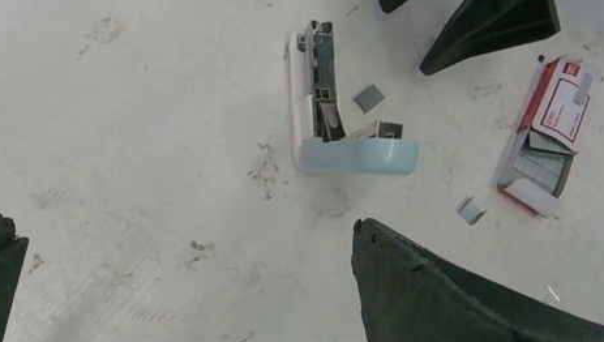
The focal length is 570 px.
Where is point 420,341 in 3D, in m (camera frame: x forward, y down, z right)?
(0.107, 0.031, 0.021)

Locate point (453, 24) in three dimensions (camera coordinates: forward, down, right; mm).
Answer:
(356, -88, 88)

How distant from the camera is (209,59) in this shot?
381mm

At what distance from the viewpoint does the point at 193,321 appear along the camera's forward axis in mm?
325

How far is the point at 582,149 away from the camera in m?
0.452

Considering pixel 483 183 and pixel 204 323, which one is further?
pixel 483 183

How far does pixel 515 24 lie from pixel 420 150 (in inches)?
3.90

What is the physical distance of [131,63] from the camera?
0.362m

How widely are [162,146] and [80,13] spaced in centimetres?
11.0

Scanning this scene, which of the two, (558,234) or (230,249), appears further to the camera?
(558,234)

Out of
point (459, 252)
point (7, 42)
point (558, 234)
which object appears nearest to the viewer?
point (7, 42)

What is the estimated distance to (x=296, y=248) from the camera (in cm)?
35.9

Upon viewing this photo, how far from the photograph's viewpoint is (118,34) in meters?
0.366

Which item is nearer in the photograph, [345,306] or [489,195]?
[345,306]

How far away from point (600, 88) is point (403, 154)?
28.1cm

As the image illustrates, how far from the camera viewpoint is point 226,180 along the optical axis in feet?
1.175

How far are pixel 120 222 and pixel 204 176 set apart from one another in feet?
0.197

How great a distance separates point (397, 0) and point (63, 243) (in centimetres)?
27.4

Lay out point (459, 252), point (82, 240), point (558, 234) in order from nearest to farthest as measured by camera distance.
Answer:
point (82, 240)
point (459, 252)
point (558, 234)

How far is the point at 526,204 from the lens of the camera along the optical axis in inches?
16.61

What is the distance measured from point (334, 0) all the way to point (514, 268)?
0.224 metres

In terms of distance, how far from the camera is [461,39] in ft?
1.182

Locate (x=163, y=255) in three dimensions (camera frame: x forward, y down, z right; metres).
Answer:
(0.331, 0.051, -0.083)
